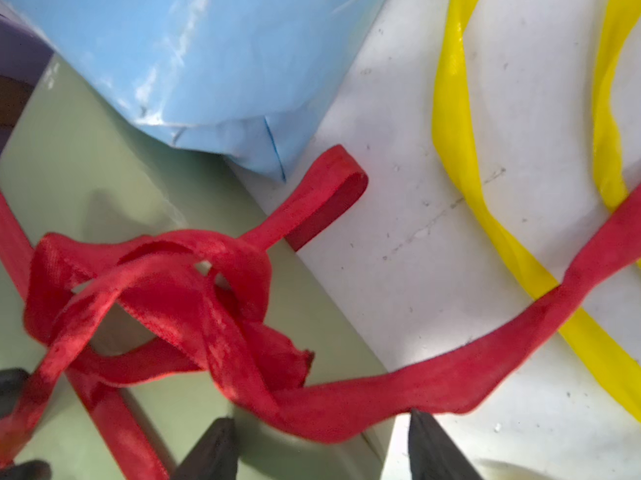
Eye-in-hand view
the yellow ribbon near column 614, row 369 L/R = Right.
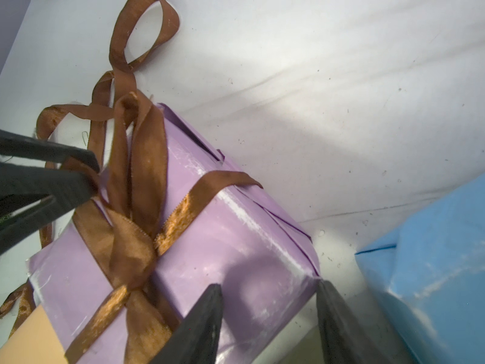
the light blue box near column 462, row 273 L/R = Right.
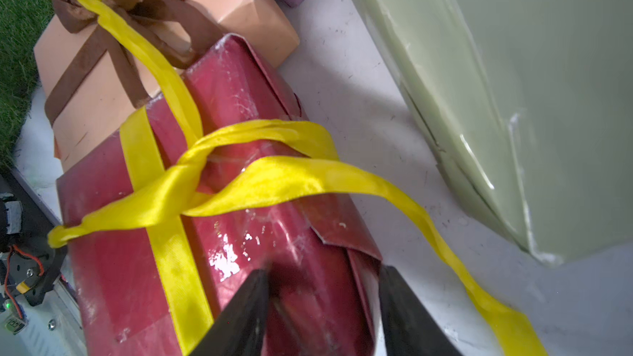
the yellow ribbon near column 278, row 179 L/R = Left.
